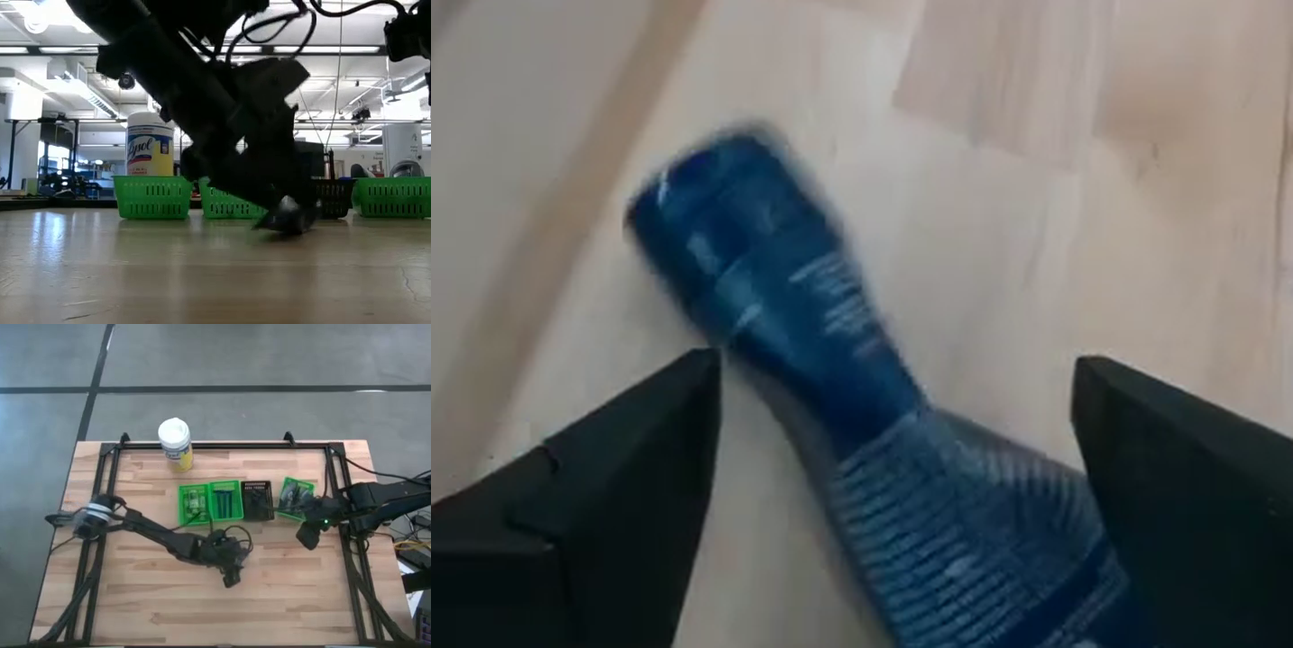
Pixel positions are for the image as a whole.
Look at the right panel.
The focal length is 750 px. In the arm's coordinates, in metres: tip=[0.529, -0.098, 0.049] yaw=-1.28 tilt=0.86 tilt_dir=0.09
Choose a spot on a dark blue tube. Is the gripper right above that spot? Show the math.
Dark blue tube: at (789, 314)
Going straight down, the gripper lands at: (895, 389)
Offset right in the image ≈ -0.017 m
Offset up in the image ≈ 0.009 m
Image right, in the arm's axes = (cos(yaw), sin(yaw)) = (cos(-1.28), sin(-1.28)) = (0.287, -0.958)
Image up, in the arm's axes = (-sin(yaw), cos(yaw)) = (0.958, 0.287)
Move = offset right × image right + offset up × image up = -0.017 × (0.287, -0.958) + 0.009 × (0.958, 0.287) = (0.004, 0.019) m
New position = tip + move = (0.529, -0.098) + (0.004, 0.019) = (0.533, -0.079) m
Distance to move = √(0.004² + 0.019²) = 0.019 m
Lined up (within 0.02 m)? 0.019 < 0.02, so yes
